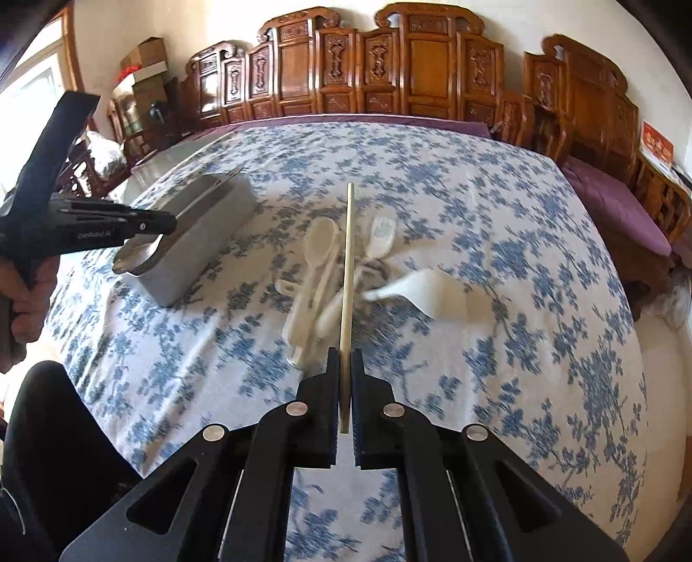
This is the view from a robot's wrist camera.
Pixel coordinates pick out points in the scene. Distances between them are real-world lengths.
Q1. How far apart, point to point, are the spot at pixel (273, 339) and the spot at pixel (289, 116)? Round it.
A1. 148cm.

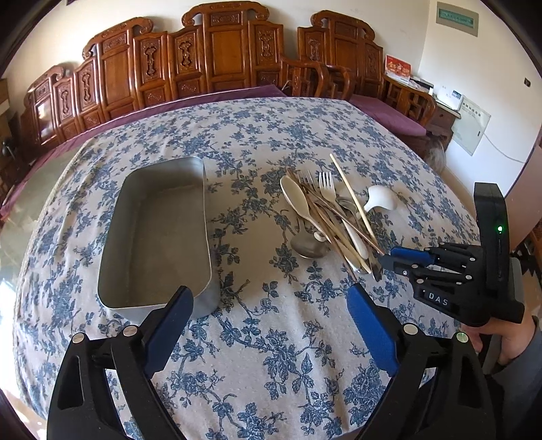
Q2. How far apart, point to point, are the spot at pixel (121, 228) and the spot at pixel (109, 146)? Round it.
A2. 41cm.

